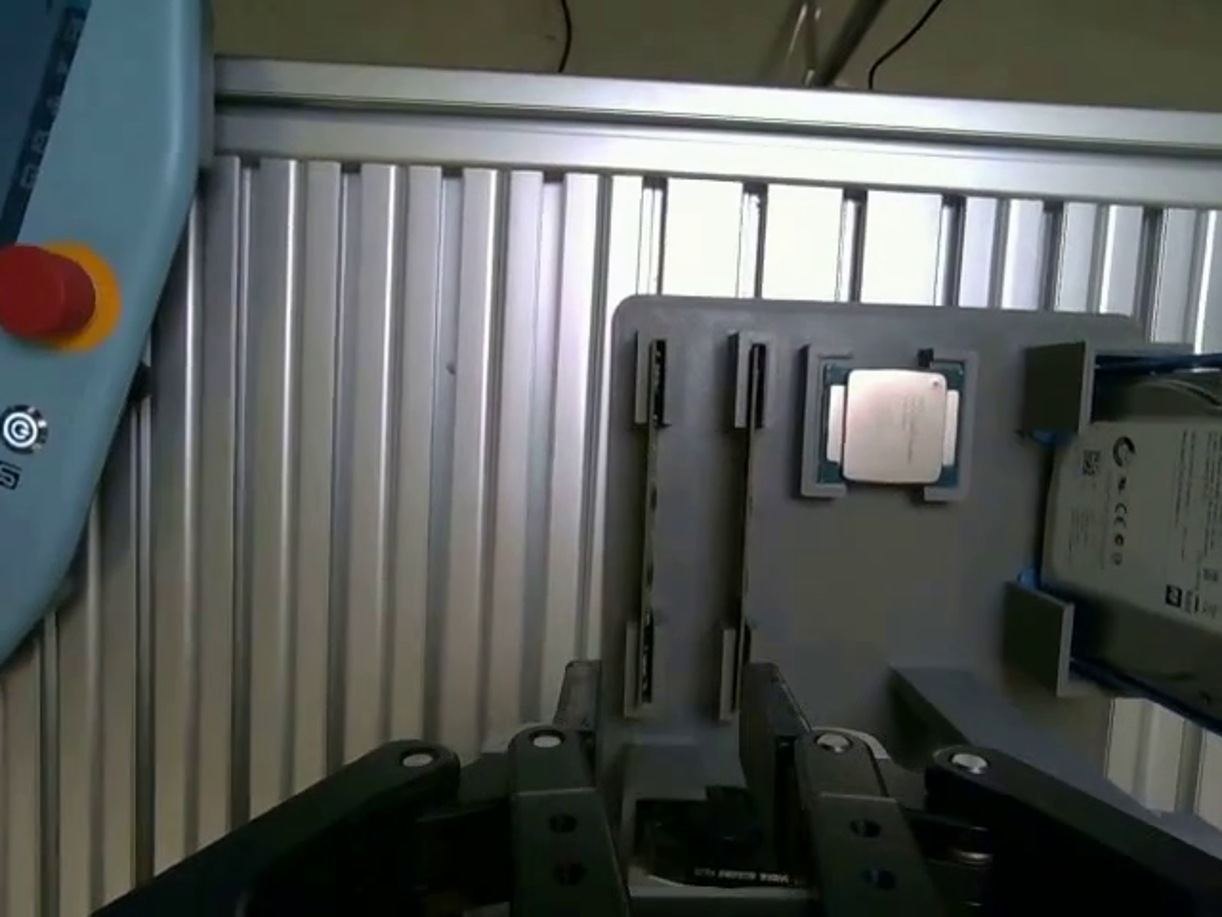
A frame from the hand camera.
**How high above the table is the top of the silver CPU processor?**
It reaches 16 mm.

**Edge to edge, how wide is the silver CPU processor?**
That'd be about 48 mm.

